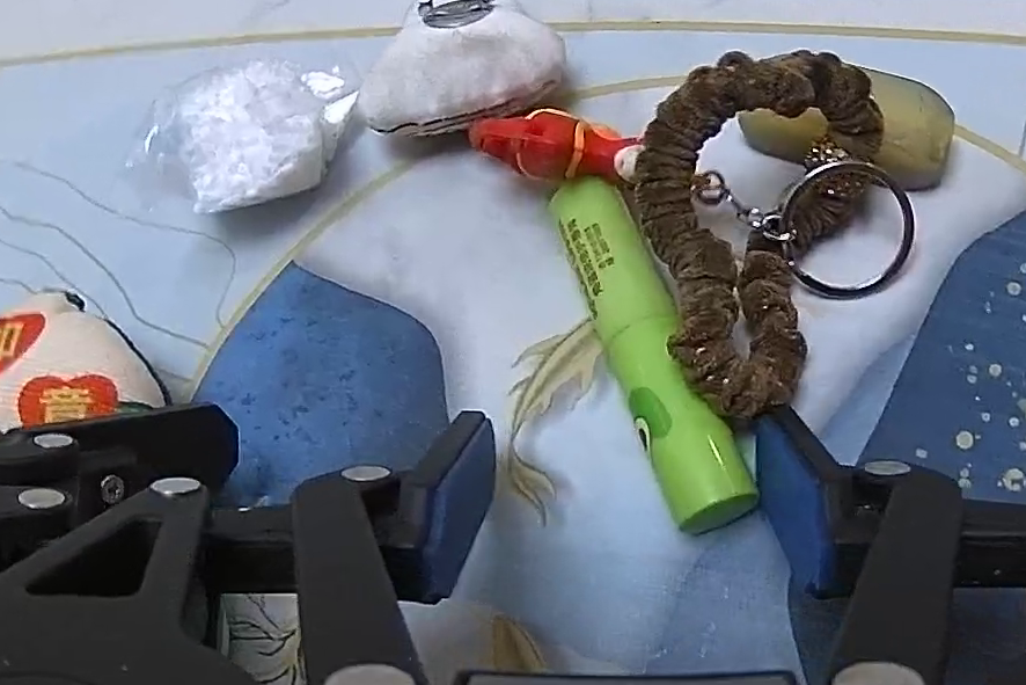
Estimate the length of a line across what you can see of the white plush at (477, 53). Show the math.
Real span ~ 5.1 cm
Edge pixels: (359, 101), (545, 26)
Apparent span = sqrt((545 - 359)**2 + (101 - 26)**2) = 201 px
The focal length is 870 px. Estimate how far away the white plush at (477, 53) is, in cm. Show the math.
Distance = focal length * real span / apparent span = 870 * 5.1 / 201 = 22.1 cm
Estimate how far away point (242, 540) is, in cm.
8.4
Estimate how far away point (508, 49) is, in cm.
21.0
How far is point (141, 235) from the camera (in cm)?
22.5
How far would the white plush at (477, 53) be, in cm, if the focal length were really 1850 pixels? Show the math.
Distance = focal length * real span / apparent span = 1850 * 5.1 / 201 = 46.9 cm
